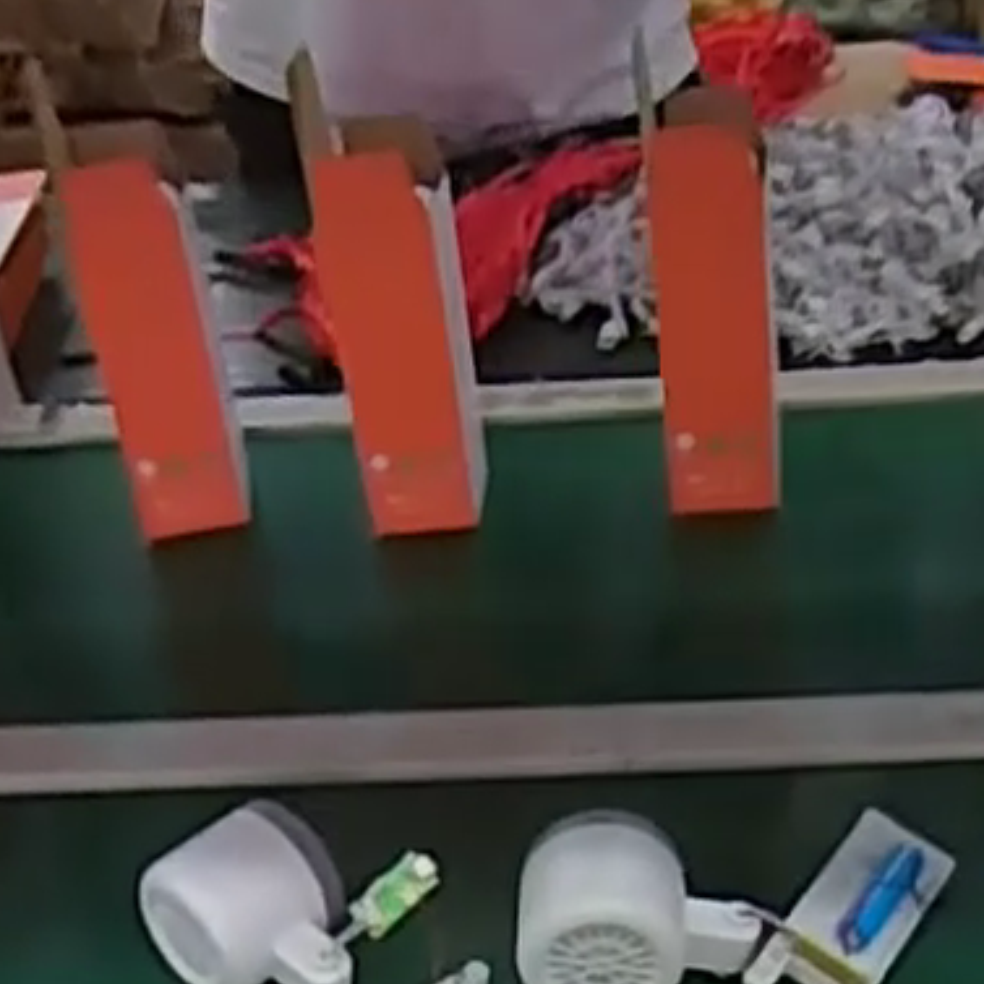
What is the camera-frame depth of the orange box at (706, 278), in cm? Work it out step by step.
Opposite edges: (693, 85), (724, 513)
Real size across the line of sight: about 21.5 cm
Apparent size = sqrt((724 - 693)^2 + (513 - 85)^2) = 429 px
Focal length: about 1760 px
Depth = focal length * real size / apparent size = 1760 * 21.5 / 429 = 88.2 cm
